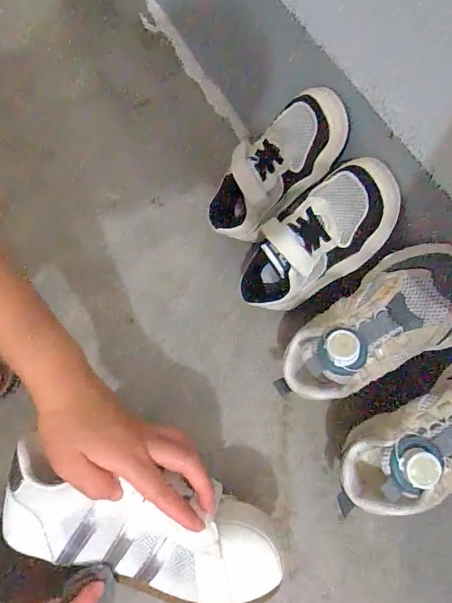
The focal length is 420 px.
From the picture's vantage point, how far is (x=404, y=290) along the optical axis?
36.0cm

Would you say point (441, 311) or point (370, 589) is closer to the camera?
point (441, 311)

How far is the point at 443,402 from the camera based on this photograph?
1.115 ft

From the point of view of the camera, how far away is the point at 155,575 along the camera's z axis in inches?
12.92

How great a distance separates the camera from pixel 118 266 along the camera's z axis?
0.503 m

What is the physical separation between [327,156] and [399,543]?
15.52 inches

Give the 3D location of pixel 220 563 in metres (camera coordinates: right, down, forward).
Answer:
(-0.004, 0.198, 0.318)

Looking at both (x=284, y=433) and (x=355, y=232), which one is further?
(x=284, y=433)

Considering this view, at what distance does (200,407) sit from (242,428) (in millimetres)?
52

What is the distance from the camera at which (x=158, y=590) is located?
0.329 meters

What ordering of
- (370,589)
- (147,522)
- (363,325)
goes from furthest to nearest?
(370,589) > (363,325) > (147,522)

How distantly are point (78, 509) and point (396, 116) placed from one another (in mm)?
409

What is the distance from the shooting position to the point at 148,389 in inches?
18.67

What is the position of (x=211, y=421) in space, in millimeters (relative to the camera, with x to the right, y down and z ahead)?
(-15, 133, 464)

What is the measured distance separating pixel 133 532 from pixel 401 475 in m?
0.213

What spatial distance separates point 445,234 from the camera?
1.165 ft

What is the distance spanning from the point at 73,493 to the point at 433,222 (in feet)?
1.209

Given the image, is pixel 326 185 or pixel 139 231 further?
pixel 139 231

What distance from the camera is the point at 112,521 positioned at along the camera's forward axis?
1.059 ft

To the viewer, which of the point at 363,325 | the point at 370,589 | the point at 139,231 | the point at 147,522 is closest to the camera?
the point at 147,522

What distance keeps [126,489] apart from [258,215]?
0.301m

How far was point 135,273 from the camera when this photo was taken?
504 millimetres

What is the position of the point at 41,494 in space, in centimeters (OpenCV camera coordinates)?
(-14.5, 15.1, 33.1)
